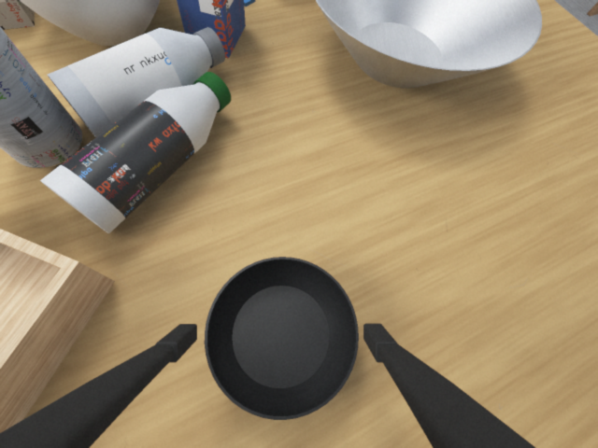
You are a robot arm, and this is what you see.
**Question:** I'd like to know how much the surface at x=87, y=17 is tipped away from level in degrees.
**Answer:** 69 deg

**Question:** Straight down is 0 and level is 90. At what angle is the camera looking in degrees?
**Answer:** 25 deg

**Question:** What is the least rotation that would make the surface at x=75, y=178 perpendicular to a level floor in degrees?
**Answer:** 82 deg

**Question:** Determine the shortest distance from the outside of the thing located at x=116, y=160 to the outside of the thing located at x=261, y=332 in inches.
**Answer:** 4 inches

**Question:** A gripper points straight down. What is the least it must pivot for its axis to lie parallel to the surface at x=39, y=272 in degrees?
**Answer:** 90 deg

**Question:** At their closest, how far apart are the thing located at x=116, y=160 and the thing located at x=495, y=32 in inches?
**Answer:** 4 inches

